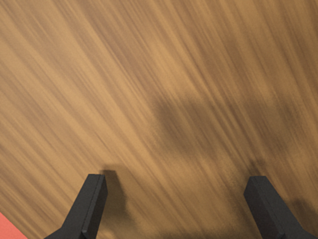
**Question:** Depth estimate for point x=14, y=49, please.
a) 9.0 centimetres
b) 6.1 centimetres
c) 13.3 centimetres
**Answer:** a)

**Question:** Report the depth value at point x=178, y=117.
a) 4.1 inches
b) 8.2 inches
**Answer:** a)

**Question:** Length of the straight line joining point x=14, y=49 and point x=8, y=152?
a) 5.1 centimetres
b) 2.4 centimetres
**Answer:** a)

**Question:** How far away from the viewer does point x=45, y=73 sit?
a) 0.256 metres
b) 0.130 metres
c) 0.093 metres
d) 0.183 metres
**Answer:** c)

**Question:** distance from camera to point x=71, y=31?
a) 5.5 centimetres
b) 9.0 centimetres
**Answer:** b)

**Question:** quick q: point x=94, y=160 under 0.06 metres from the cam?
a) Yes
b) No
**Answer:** b)

